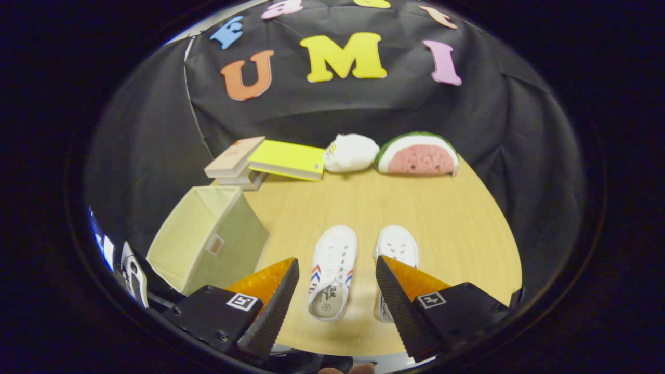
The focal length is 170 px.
Taking the white plush as reference, the pale green fabric storage box at (208, 239) appears on the left side in the photo.
The side of the image the watermelon-slice cushion at (418, 154) must move toward to reach the yellow book is the left.
the watermelon-slice cushion at (418, 154) is the destination; in depth from the camera, the pale green fabric storage box at (208, 239) goes farther
Pushing the white plush to the pale green fabric storage box at (208, 239) moves it, in depth from the camera, closer
